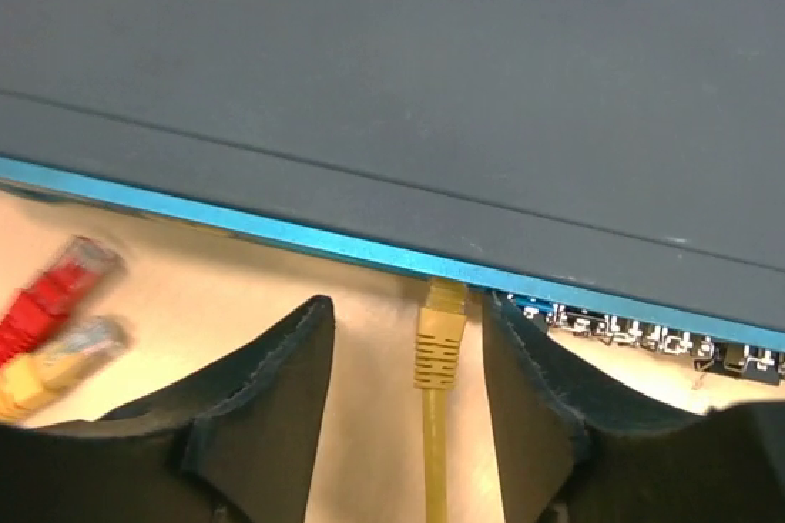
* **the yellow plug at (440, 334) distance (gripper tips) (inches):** 0.5
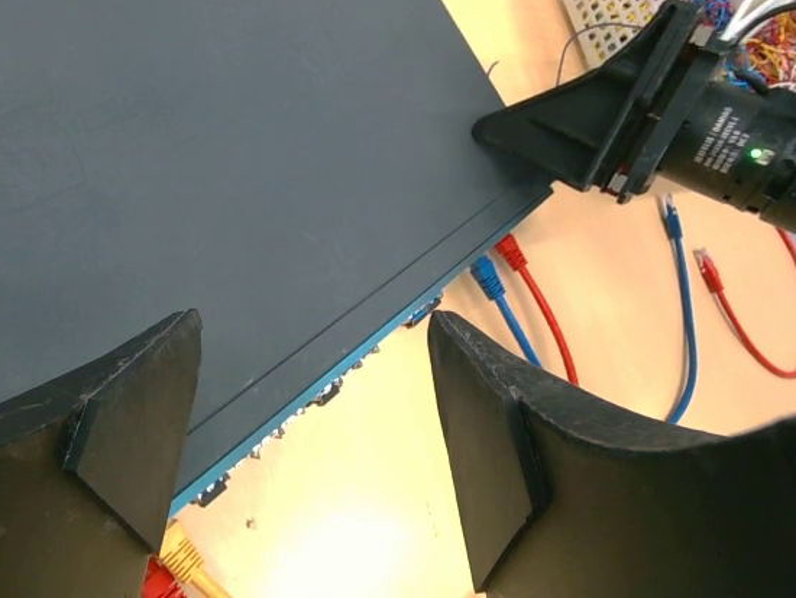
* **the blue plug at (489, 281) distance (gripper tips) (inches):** 8.4
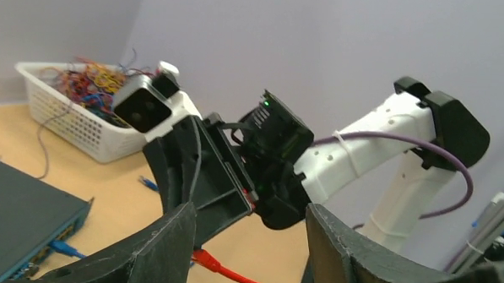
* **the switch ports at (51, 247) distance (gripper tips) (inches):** 15.0
